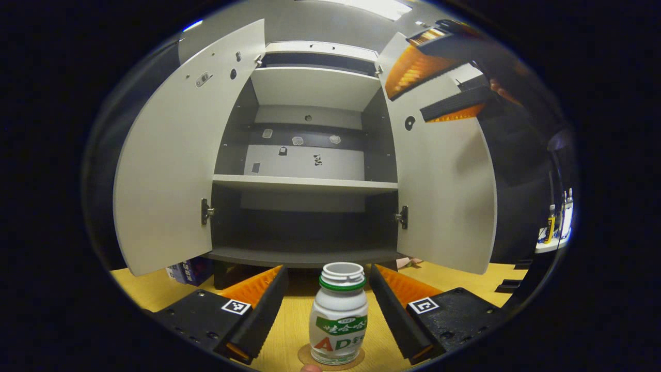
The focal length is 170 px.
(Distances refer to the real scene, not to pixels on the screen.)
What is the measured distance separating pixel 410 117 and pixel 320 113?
0.45 m

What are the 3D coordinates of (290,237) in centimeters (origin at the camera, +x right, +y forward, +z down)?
(-14.6, 58.1, 21.0)

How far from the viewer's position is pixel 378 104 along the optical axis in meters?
0.52

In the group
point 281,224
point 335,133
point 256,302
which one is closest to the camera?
point 256,302

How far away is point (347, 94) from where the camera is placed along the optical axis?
57.3cm

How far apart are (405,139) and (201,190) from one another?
486mm

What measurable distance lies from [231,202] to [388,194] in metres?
0.48

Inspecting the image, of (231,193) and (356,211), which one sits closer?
(231,193)

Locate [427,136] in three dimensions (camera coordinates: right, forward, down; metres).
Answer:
(0.207, 0.287, -0.123)

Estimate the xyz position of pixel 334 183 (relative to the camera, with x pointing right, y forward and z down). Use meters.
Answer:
(0.011, 0.372, -0.014)

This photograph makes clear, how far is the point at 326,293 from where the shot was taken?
108 mm

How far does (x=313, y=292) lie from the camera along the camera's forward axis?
38.7 centimetres

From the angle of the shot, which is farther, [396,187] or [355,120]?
[355,120]

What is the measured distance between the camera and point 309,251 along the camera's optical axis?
428mm

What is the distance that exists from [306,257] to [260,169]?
0.42 meters

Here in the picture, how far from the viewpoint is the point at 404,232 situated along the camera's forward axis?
36.6 centimetres

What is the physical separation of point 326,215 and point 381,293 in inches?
20.37

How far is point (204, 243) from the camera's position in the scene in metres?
0.26

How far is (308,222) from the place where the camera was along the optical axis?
1.969ft

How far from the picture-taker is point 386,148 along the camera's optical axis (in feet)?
1.61

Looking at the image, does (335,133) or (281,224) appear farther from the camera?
(335,133)

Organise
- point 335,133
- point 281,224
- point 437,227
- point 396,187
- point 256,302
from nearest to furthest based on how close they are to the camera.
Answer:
point 256,302 < point 437,227 < point 396,187 < point 281,224 < point 335,133

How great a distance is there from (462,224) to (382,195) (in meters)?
0.29
